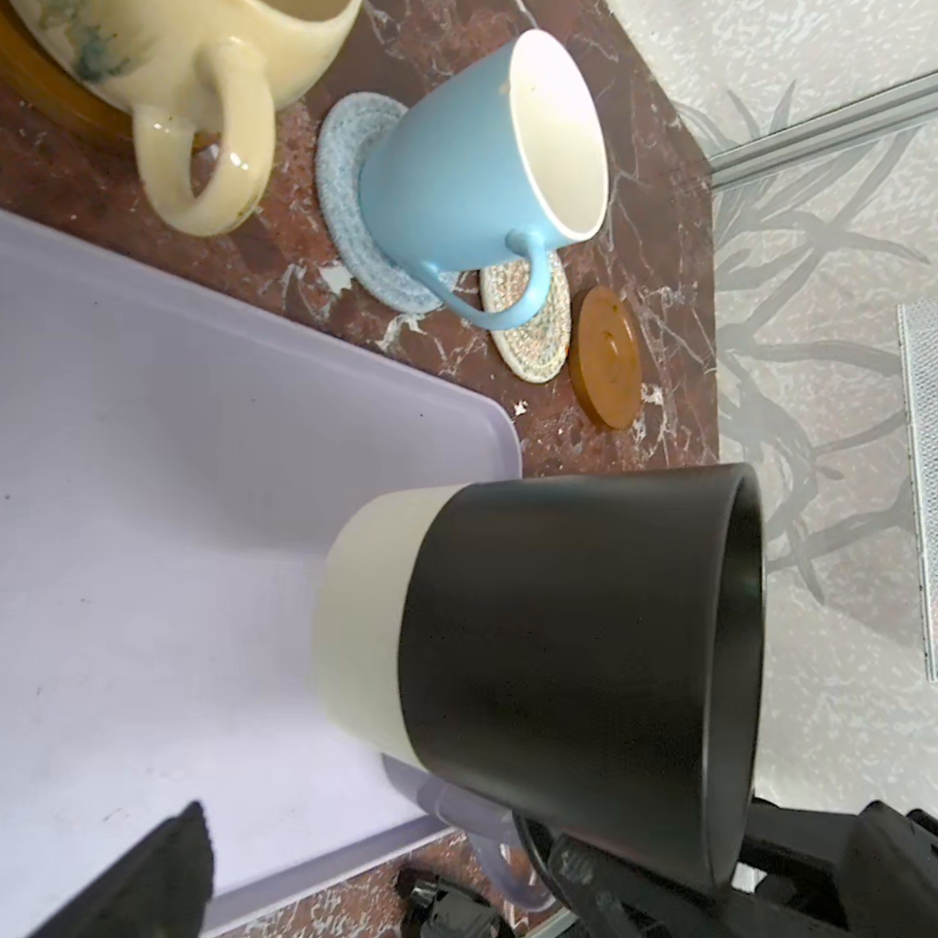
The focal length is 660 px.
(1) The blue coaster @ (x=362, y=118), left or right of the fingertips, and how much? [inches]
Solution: 3.1 inches to the left to line up with the blue coaster @ (x=362, y=118).
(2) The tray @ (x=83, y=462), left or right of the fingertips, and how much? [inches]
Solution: 5.8 inches to the left to line up with the tray @ (x=83, y=462).
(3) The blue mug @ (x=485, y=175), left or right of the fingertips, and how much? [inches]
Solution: 0.5 inches to the left to line up with the blue mug @ (x=485, y=175).
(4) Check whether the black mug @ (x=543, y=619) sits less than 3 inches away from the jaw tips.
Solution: Yes
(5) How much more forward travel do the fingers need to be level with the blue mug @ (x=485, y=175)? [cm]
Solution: 23.9 centimeters in the pointing direction.
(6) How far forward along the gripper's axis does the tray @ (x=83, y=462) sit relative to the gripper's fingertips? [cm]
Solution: Close to 14.1 centimeters.
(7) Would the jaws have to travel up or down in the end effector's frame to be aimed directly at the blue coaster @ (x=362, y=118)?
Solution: In gripper coordinates, the vertical direction toward the blue coaster @ (x=362, y=118) is up.
